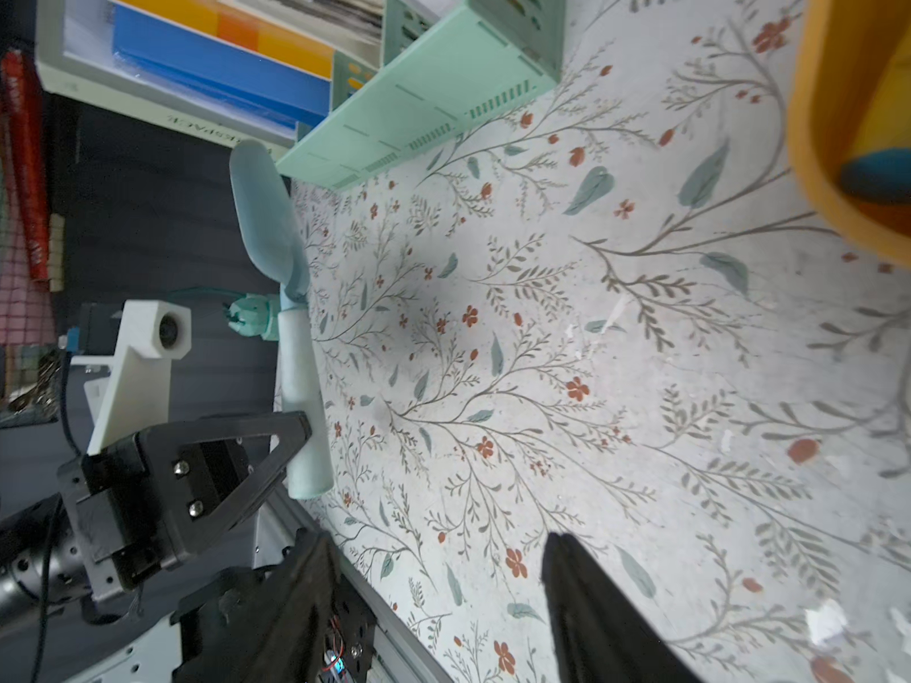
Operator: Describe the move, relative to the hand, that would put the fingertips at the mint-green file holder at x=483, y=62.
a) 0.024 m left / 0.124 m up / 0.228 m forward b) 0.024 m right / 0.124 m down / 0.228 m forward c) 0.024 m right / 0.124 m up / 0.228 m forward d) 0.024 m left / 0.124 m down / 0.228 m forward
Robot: c
